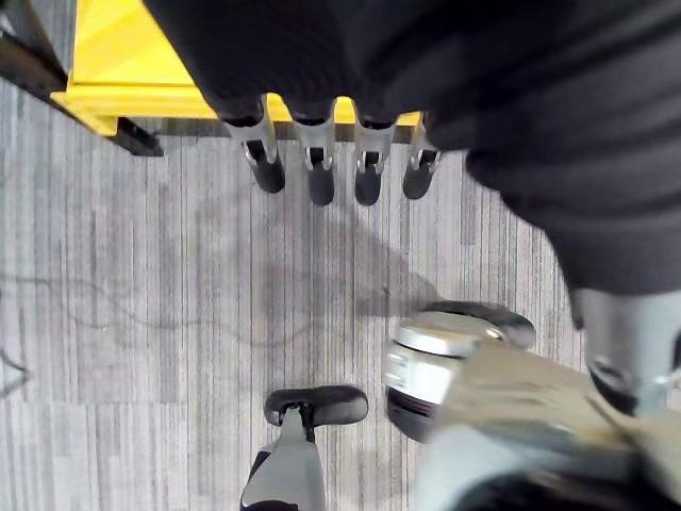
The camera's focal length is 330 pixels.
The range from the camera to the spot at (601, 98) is 45 millimeters.
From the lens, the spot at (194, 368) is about 612 millimeters away.
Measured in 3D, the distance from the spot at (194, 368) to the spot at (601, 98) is 679 millimeters.
